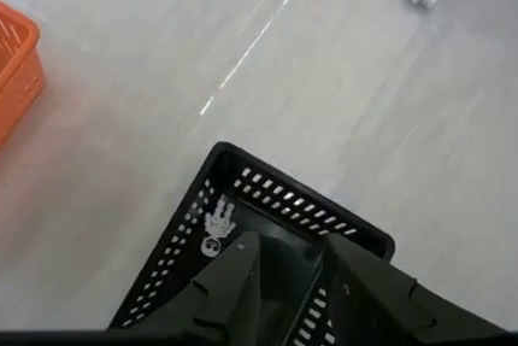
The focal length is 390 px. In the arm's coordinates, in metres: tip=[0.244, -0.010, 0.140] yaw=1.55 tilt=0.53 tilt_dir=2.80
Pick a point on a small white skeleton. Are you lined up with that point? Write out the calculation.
Small white skeleton: pixel (218, 223)
Going straight down, the gripper lands at: (233, 245)
Error right in the image ~ -0.011 m
Error up in the image ~ 0.013 m
Image right, in the arm's axes = (cos(yaw), sin(yaw)) = (cos(1.55), sin(1.55)) = (0.021, 1.000)
Image up, in the arm's axes = (-sin(yaw), cos(yaw)) = (-1.000, 0.021)
Move = error right * image right + error up * image up = -0.011 * (0.021, 1.000) + 0.013 * (-1.000, 0.021) = (-0.013, -0.011) m
Target = tip + move = (0.244, -0.010) + (-0.013, -0.011) = (0.231, -0.021) m
Distance to move = sqrt((-0.013)**2 + (-0.011)**2) = 0.017 m
Lined up (within 0.02 m)? 0.017 < 0.02, so yes
